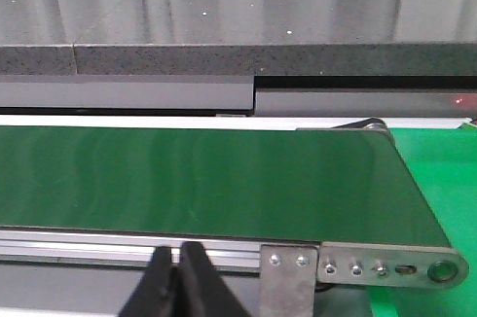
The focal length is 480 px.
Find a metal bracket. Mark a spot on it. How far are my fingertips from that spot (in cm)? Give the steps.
Where the fingertips would meet: pixel (186, 281), depth ≈ 11.7 cm
Metal bracket: pixel (288, 267), depth ≈ 29.4 cm
Forward = object depth − fingertip depth = 29.4 − 11.7 = 17.7 cm
Right of the fingertips ≈ 6.7 cm
Down from the fingertips ≈ 4.0 cm
Distance = √(forward² + right² + down²) = √(17.7² + 6.7² + 4.0²) = 19.3 cm
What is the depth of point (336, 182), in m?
0.34
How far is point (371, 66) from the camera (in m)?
0.56
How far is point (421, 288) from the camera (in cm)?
28.4
